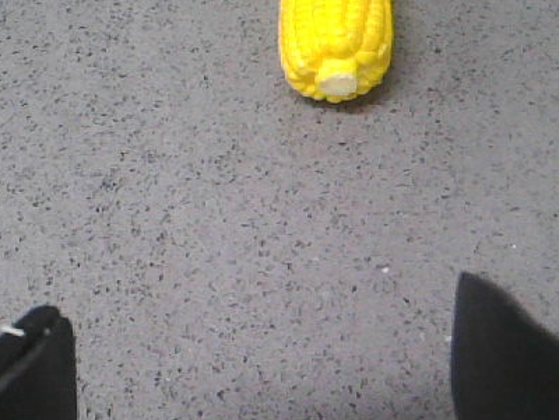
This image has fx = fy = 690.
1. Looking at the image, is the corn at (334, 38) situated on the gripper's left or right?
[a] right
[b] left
a
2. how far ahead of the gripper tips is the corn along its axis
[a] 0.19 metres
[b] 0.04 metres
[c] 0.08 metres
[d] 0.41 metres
a
